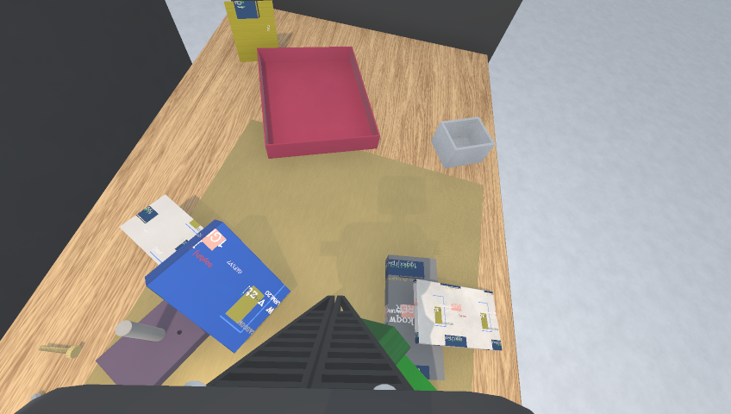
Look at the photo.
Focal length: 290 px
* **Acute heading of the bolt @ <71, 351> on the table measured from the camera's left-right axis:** 6 deg
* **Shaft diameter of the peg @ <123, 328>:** 12mm
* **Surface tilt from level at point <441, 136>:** 90 deg
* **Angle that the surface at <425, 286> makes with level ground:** 16 deg
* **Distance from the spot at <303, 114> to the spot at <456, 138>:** 261mm
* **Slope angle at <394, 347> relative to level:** 16 deg
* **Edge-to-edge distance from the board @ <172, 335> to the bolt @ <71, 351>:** 28mm
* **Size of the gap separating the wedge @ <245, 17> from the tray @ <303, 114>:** 8mm
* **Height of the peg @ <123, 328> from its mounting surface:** 60mm
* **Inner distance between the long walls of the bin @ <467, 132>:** 49mm
